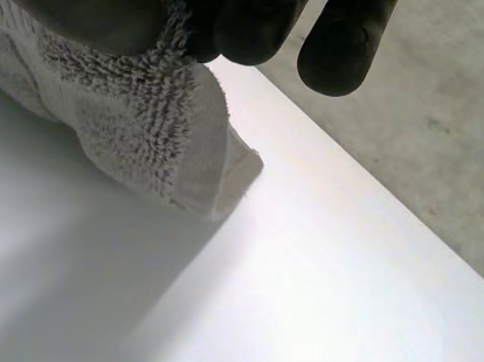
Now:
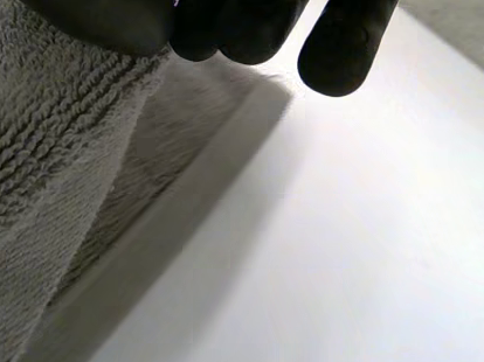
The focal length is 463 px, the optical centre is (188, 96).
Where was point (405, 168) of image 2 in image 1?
[345, 315]
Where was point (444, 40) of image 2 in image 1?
[384, 185]
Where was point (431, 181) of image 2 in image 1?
[366, 327]
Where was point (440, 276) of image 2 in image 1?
out of view
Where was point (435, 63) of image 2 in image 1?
[375, 210]
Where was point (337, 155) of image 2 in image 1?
[292, 304]
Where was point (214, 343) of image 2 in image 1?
out of view
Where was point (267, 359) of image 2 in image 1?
out of view
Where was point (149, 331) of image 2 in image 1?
out of view
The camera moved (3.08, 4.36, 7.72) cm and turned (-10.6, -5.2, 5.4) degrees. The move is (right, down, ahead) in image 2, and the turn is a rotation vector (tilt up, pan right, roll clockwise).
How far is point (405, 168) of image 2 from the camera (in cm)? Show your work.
Same point in image 1: (345, 315)
Lens distortion: small
With the camera's turn undone = (345, 315) rotated by (10.6, 5.2, -5.4) degrees = (397, 207)
Disparity in y = 207 - 168 = 39 px
Pixels from centre = 207 - 96 = 111 px
Depth = (focal length × move down - pixels from centre × move ahead) / disparity = (463 × 4.36 - 111 × 7.72) / 39 = (2018.68 - 856.92) / 39 = 1161.76 / 39 = 29.8 cm
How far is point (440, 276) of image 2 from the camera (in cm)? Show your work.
Same point in image 1: out of view, so can't triangulate
Depth by eye ≈ 23.4 cm
